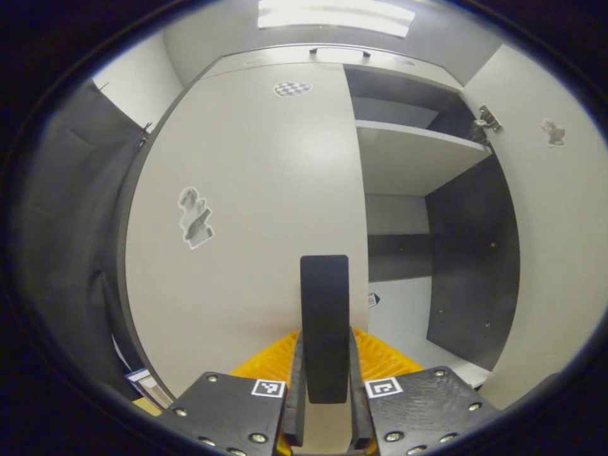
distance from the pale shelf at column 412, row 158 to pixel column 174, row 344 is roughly 0.428 meters
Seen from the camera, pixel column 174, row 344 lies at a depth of 0.136 meters.
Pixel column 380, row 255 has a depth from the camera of 0.449 meters.
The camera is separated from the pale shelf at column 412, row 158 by 0.282 meters.
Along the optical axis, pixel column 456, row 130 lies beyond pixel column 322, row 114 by 0.106 meters.
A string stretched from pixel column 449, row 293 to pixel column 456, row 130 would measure 0.407 meters.
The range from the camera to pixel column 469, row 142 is 0.208 meters.
